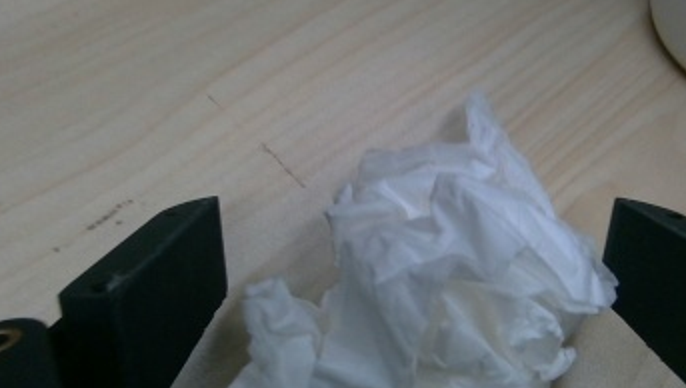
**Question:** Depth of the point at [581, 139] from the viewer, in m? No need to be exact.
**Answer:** Somewhere near 0.13 m.

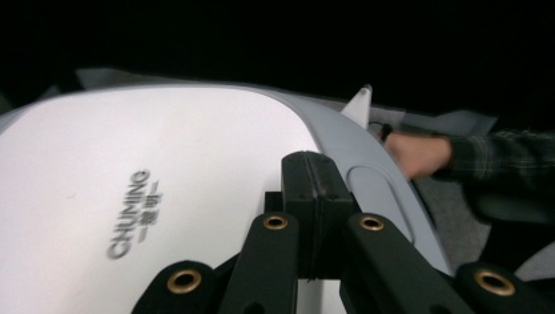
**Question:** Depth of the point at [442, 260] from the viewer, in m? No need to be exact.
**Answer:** Somewhere near 0.11 m.

